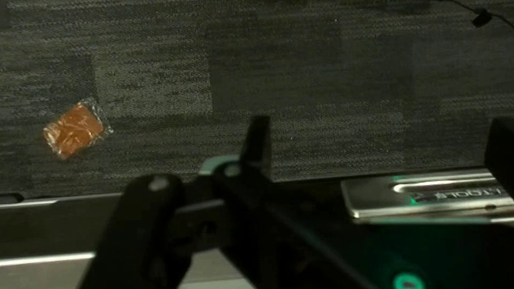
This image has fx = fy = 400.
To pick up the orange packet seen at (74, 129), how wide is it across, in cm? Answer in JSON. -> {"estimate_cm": 12.4}
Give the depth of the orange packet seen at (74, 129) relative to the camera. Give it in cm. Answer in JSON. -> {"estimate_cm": 117.9}
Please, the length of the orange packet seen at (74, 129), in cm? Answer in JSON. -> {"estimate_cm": 18.9}
